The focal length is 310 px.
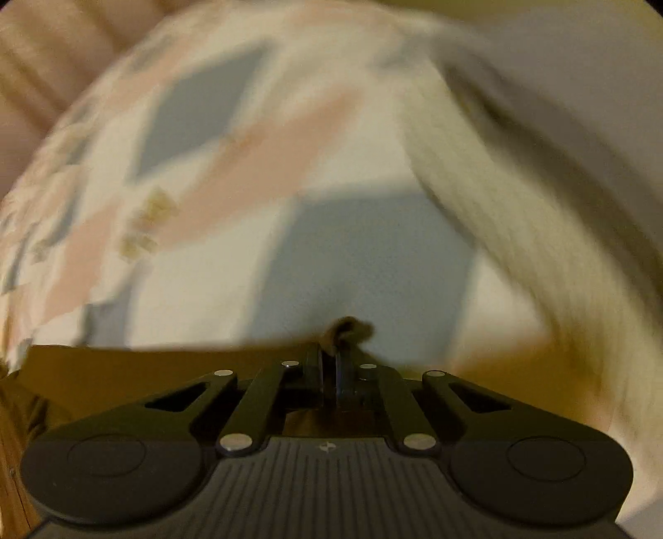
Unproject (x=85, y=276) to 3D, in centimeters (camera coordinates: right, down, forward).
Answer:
(-27.7, -0.6, 26.7)

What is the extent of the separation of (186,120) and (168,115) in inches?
1.21

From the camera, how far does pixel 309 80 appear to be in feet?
0.804

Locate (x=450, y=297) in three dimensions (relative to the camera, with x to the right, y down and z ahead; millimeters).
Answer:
(63, 8, 154)

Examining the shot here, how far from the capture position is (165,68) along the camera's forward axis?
0.916 ft

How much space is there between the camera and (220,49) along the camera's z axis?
26.5 cm

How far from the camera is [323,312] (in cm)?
16.8

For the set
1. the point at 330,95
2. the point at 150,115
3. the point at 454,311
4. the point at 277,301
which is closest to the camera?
the point at 454,311

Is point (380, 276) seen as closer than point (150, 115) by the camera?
Yes

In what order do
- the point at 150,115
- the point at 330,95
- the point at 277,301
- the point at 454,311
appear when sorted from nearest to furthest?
1. the point at 454,311
2. the point at 277,301
3. the point at 330,95
4. the point at 150,115

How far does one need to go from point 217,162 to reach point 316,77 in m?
0.122

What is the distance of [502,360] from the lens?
0.450 feet

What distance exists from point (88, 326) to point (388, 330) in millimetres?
287

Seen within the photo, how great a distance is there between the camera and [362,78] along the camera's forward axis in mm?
227

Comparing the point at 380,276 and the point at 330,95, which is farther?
the point at 330,95

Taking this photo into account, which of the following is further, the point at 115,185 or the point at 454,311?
the point at 115,185

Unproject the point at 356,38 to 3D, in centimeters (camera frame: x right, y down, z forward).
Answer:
(2.7, -25.7, 25.0)

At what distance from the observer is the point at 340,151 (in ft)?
0.671

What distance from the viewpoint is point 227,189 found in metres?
0.226

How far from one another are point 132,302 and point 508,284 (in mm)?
276

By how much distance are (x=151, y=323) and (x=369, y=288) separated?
16.5 centimetres

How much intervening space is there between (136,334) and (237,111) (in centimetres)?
22.1

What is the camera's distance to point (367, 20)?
0.851 feet
